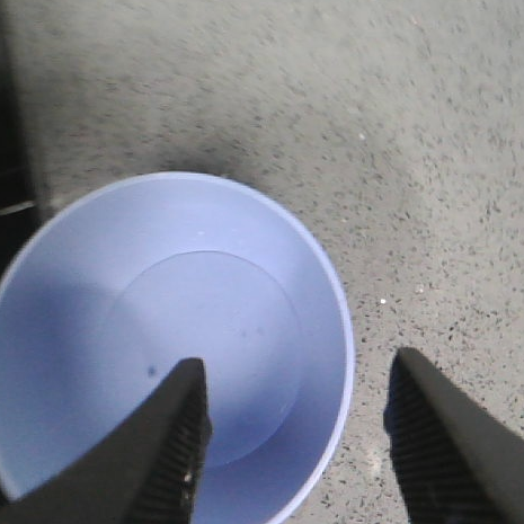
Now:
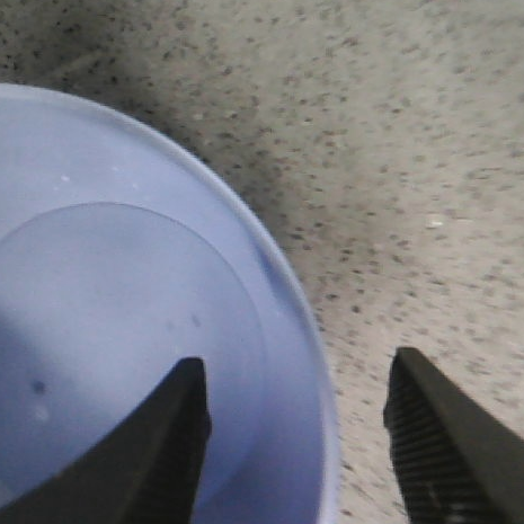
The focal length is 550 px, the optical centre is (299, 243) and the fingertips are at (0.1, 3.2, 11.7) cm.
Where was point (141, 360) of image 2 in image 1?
[222, 353]
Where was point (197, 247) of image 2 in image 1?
[270, 285]
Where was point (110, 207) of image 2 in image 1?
[222, 254]
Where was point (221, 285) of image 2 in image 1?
[281, 311]
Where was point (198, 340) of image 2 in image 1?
[260, 345]
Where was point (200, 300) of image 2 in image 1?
[265, 319]
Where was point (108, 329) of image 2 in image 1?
[205, 331]
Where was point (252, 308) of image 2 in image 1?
[300, 327]
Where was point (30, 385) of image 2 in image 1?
[147, 368]
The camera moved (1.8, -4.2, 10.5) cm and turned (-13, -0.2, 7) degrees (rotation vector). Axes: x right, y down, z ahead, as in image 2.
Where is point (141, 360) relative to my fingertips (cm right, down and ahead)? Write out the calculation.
In image 1: (222, 353)
Lens distortion: small
With the camera's turn undone = (222, 353) rotated by (13, 0.2, -7) degrees = (232, 235)
Disparity in y = 235 − 360 = -125 px
Pixels from centre = 235 − 243 = -8 px
Depth = (focal length × move down − pixels from centre × move ahead) ÷ disparity = (550 × (-4.2) − (-8) × 10.5) ÷ (-125) = (-2310 − (-84)) ÷ (-125) = -2226 ÷ (-125) = 17.8 cm
Right of the camera = (x − centre x) × depth ÷ focal length = (141 − 299) × 17.8 ÷ 550 = -5.1 cm
Down from the camera = (y − centre y) × depth ÷ focal length = (360 − 243) × 17.8 ÷ 550 = 3.8 cm
Offset = (right, down, depth) − fingertips = (-5.1, 3.8, 17.8) − (0.1, 3.2, 11.7) = (-5.2, 0.6, 6.1) cm
Would closing now pinch that exact spot? no
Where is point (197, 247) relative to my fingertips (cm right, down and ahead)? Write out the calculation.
In image 1: (270, 285)
Lens distortion: small
With the camera's turn undone = (270, 285) rotated by (13, 0.2, -7) degrees = (269, 163)
Disparity in y = 163 − 247 = -84 px
Pixels from centre = 163 − 243 = -80 px
Depth = (focal length × move down − pixels from centre × move ahead) ÷ disparity = (550 × (-4.2) − (-80) × 10.5) ÷ (-84) = (-2310 − (-840)) ÷ (-84) = -1470 ÷ (-84) = 17.5 cm
Right of the camera = (x − centre x) × depth ÷ focal length = (197 − 299) × 17.5 ÷ 550 = -3.2 cm
Down from the camera = (y − centre y) × depth ÷ focal length = (247 − 243) × 17.5 ÷ 550 = 0.1 cm
Offset = (right, down, depth) − fingertips = (-3.2, 0.1, 17.5) − (0.1, 3.2, 11.7) = (-3.3, -3.1, 5.8) cm
Would closing now pinch that exact spot? no
